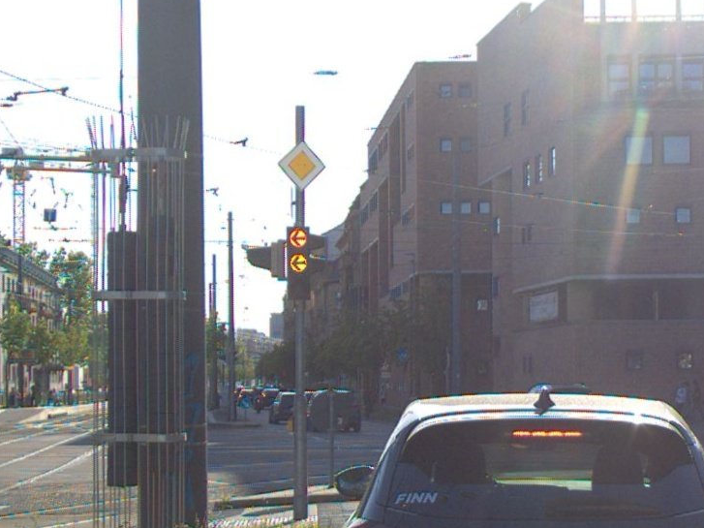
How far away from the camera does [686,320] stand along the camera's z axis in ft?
240

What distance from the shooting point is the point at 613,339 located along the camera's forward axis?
73713 mm

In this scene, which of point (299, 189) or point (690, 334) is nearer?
point (299, 189)

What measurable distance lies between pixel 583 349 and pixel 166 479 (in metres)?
64.4

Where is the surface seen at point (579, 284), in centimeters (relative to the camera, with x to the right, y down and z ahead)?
(1100, 92, 7557)

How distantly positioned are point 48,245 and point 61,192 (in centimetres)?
130

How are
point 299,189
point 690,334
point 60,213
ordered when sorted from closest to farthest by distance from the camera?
point 299,189, point 60,213, point 690,334

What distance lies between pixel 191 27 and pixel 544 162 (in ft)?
227

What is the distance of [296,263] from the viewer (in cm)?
1821

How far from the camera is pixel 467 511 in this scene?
5431mm

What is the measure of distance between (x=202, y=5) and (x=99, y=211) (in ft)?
5.30

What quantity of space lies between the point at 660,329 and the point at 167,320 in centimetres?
6482

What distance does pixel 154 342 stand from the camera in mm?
10536

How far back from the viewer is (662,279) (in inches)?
2933

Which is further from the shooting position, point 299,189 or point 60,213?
point 60,213

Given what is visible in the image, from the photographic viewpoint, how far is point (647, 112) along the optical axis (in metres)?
74.2

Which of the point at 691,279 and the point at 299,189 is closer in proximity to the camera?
the point at 299,189

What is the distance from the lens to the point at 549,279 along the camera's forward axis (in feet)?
259

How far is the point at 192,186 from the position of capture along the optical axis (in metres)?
11.2

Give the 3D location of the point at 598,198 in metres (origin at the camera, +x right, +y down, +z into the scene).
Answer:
(11.75, -3.04, 74.27)

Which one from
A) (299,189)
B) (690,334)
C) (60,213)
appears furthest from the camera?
(690,334)

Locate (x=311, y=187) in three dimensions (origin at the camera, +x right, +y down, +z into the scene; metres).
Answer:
(-0.46, -0.84, 18.49)

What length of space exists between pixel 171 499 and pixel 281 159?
788 cm
